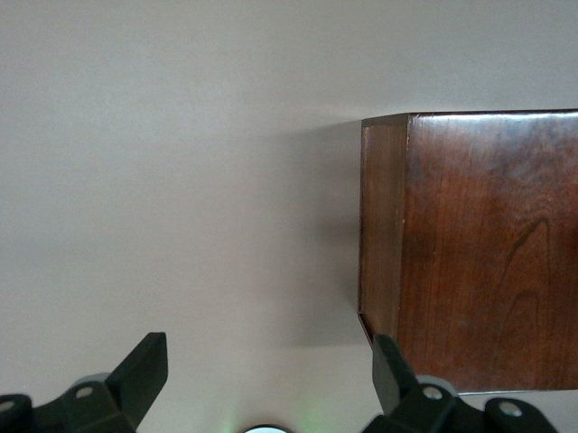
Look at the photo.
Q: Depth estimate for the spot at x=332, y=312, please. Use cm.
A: 64.1 cm
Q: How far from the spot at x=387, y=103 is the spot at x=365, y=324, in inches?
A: 14.3 in
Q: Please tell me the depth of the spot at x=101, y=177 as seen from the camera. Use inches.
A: 22.4 in
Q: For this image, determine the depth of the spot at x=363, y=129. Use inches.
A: 21.7 in
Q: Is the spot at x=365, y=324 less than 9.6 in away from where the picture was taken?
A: nope
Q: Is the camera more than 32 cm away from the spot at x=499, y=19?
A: yep
